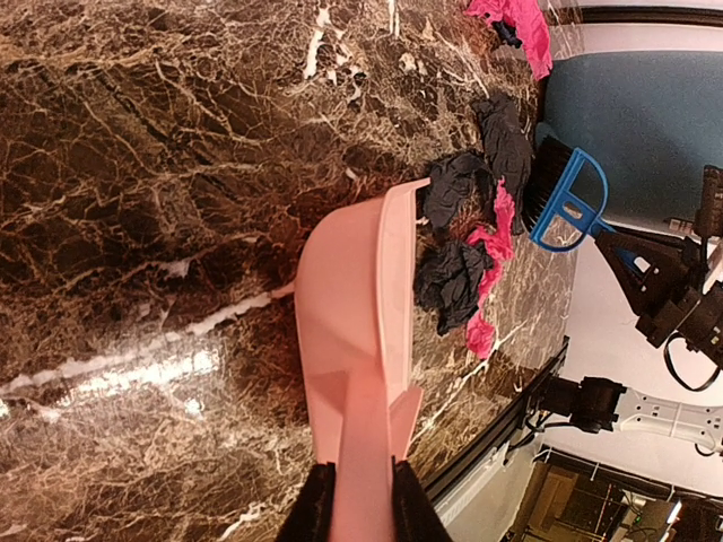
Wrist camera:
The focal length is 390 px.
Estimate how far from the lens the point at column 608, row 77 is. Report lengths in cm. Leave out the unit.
30.4

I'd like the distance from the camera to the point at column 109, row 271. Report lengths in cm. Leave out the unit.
11.0

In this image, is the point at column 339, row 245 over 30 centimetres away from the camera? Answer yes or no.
no

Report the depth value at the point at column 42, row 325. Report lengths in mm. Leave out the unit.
95

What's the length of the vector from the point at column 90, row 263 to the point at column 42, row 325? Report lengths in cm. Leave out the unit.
2.6

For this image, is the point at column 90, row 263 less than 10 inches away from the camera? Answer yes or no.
yes

